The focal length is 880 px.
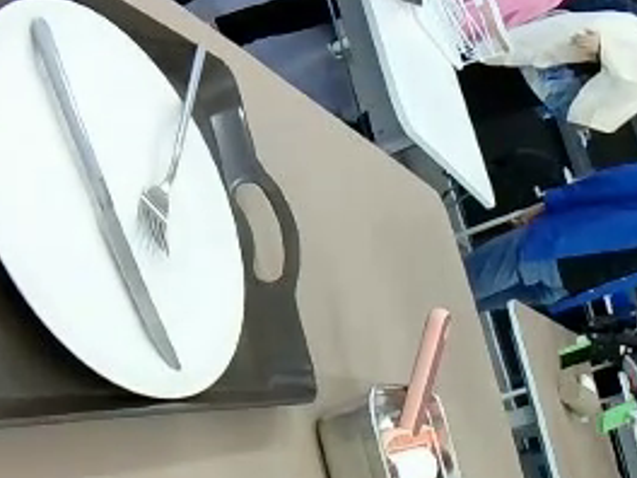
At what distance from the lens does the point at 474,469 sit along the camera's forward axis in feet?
3.398

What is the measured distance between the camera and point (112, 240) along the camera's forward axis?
502 mm

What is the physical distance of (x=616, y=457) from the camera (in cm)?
295.5

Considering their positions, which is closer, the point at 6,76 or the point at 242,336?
the point at 6,76

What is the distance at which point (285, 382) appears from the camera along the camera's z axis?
0.641 meters

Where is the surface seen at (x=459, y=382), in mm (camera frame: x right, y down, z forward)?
(179, 181, 1092)

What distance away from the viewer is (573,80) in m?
3.578

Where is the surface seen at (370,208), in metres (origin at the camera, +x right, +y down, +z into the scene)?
(0.060, -0.036, 1.023)

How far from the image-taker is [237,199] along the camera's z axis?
68.6 centimetres

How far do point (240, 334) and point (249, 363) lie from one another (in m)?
0.046

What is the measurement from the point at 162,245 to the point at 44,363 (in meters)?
0.144

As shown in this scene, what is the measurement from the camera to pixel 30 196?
1.467 ft

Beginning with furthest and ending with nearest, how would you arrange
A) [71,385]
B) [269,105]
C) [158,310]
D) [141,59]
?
[269,105] → [141,59] → [158,310] → [71,385]

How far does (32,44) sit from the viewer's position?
19.46 inches

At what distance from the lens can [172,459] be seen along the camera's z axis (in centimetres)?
50.5

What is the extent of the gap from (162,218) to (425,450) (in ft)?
1.154

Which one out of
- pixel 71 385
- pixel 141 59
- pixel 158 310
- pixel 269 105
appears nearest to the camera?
pixel 71 385

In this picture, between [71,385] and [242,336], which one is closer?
[71,385]

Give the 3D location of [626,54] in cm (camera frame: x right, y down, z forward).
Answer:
(119.9, -75.2, 328.1)

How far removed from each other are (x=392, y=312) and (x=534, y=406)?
1319mm

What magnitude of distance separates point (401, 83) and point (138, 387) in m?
1.102

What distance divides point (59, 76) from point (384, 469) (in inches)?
14.39
